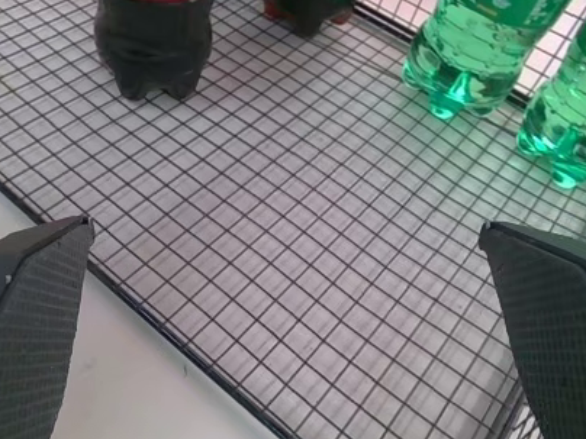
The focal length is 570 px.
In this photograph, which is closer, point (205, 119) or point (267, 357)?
point (267, 357)

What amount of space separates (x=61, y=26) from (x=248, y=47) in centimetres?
11.2

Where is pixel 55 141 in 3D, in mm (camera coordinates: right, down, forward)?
(-116, -38, 269)

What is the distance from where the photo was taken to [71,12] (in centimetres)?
33.3

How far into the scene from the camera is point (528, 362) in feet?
0.299

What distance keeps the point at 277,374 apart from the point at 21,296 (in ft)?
0.549

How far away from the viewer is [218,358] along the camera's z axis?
221mm

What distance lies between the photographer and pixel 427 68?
0.322 m

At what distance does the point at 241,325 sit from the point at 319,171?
0.098 m

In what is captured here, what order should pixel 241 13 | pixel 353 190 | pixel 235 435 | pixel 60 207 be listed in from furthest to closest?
pixel 241 13
pixel 353 190
pixel 60 207
pixel 235 435

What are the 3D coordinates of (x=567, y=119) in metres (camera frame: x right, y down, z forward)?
(0.139, -0.051, 0.301)

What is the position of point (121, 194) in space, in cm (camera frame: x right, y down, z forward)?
(-7.9, -1.1, 25.9)

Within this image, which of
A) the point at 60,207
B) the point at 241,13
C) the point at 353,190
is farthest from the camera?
the point at 241,13

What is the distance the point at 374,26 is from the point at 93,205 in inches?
9.11

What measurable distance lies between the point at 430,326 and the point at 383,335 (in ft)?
0.073

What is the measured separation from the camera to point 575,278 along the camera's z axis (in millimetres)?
78

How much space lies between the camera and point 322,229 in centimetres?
27.3

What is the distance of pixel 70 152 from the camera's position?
266mm

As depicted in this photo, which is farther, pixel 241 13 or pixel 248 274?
pixel 241 13

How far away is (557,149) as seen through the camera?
0.315 metres

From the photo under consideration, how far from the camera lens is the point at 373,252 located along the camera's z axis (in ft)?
0.889

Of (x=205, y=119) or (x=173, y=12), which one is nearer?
(x=173, y=12)

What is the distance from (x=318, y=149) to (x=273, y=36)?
9.8 cm
